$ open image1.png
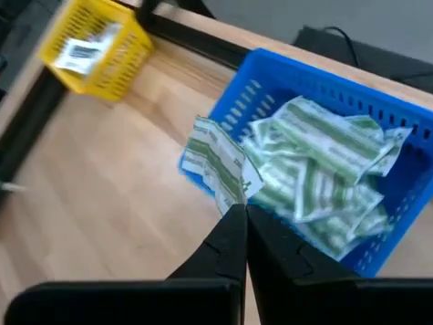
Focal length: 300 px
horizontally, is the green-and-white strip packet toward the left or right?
Right.
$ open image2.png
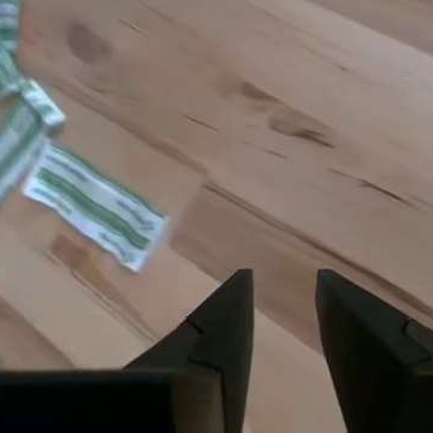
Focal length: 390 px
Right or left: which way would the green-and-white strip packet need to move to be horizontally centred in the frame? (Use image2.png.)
Right.
